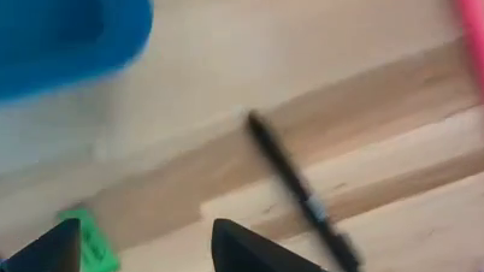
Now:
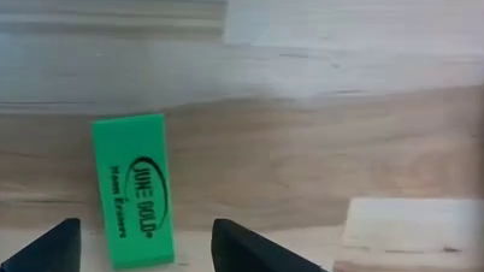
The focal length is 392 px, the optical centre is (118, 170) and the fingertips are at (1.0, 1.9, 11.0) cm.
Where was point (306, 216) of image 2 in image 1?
[178, 221]
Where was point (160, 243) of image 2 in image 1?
[108, 262]
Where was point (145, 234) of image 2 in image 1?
[98, 260]
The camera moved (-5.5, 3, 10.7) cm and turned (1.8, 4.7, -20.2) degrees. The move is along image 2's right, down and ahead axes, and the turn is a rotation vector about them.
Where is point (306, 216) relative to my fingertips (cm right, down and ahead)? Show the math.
In image 1: (178, 221)
Lens distortion: small
With the camera's turn undone = (178, 221) rotated by (-1.8, -4.7, 20.2) degrees = (123, 245)
Shift in x = 123 - 306 = -183 px
Pixels from centre = 123 - 118 = 5 px
Depth = (focal length * move right - pixels from centre * move ahead) / shift = (392 * (-5.5) - 5 * 10.7) / (-183) = (-2156 - 53.5) / (-183) = -2209.5 / (-183) = 12.1 cm
Right of the camera = (x - centre x) * depth / focal length = (306 - 118) * 12.1 / 392 = 5.8 cm
Down from the camera = (y - centre y) * depth / focal length = (216 - 170) * 12.1 / 392 = 1.4 cm
Offset = (right, down, depth) - fingertips = (5.8, 1.4, 12.1) - (1.0, 1.9, 11.0) = (4.8, -0.5, 1.1) cm
Between the fingers? maybe
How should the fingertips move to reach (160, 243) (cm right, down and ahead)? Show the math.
In image 1: (108, 262)
Lens distortion: small
With the camera's turn undone = (108, 262) rotated by (-1.8, -4.7, 20.2) degrees = (42, 261)
Shift in x = 42 - 160 = -118 px
Pixels from centre = 42 - 118 = -76 px
Depth = (focal length * move right - pixels from centre * move ahead) / shift = (392 * (-5.5) - (-76) * 10.7) / (-118) = (-2156 - (-813.2)) / (-118) = -1342.8 / (-118) = 11.4 cm
Right of the camera = (x - centre x) * depth / focal length = (160 - 118) * 11.4 / 392 = 1.2 cm
Down from the camera = (y - centre y) * depth / focal length = (243 - 170) * 11.4 / 392 = 2.1 cm
Offset = (right, down, depth) - fingertips = (1.2, 2.1, 11.4) - (1.0, 1.9, 11.0) = (0.2, 0.2, 0.4) cm
Between the fingers? yes
